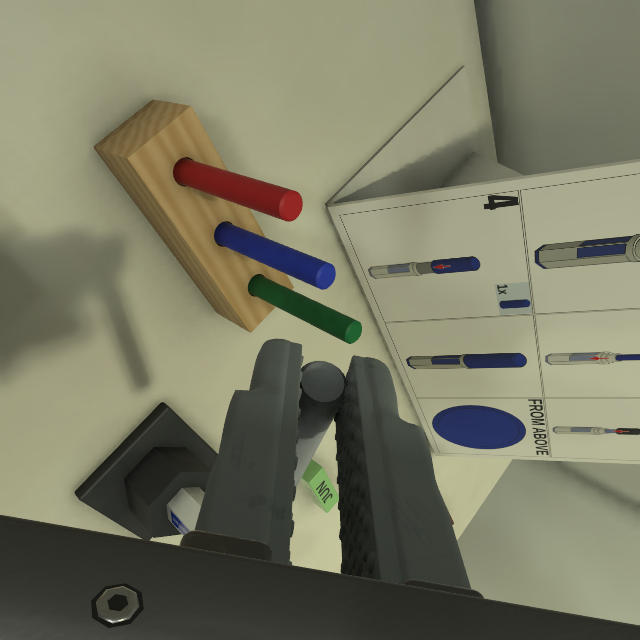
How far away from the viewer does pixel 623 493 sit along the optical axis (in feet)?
3.265

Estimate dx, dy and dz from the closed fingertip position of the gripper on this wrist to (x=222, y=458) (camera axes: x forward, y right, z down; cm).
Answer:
(-5.5, -1.7, 0.8)

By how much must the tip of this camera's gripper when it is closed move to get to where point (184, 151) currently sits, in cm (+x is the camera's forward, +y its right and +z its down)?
(14.1, -7.0, -10.4)

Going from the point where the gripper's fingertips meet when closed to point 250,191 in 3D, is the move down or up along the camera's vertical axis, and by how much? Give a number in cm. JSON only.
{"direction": "up", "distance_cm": 7.4}

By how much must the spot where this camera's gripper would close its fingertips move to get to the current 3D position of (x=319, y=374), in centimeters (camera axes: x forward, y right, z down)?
(-0.8, 0.0, -0.2)

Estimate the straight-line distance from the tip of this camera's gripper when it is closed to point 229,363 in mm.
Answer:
280

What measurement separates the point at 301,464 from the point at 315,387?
4.5 cm

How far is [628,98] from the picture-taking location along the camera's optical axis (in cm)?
46.6

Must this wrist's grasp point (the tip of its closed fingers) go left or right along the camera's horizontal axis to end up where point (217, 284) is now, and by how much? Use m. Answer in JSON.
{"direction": "left", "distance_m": 0.061}

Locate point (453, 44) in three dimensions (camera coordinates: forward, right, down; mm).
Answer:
(476, 113, -233)

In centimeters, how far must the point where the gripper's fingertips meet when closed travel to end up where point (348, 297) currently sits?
34.7

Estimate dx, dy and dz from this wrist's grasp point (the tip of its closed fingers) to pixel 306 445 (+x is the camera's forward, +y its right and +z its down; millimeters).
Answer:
(10, -4, 20)

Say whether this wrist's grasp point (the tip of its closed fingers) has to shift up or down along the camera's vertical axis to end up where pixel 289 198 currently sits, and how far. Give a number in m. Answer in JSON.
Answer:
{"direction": "up", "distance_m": 0.068}

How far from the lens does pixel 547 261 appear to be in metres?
0.427

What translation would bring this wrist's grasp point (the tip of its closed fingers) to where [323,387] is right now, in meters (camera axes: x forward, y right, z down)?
(-0.010, 0.001, 0.001)

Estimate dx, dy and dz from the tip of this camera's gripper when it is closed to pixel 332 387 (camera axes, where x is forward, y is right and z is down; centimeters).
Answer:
(-0.9, 0.3, 0.1)

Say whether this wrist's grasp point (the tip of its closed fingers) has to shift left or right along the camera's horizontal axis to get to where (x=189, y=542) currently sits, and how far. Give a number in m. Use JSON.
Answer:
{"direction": "left", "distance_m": 0.017}

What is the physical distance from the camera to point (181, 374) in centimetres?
39.5
